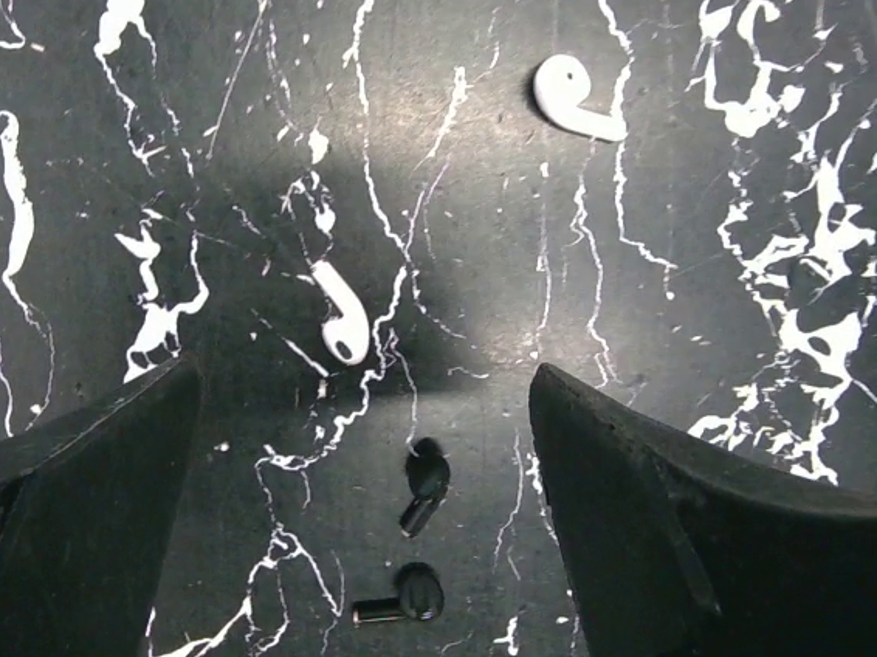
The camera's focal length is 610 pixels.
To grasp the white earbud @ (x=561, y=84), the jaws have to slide right.
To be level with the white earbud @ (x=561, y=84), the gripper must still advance 7.7 centimeters.
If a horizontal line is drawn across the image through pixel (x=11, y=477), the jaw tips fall above it.
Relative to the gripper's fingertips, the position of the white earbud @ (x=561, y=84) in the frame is higher.
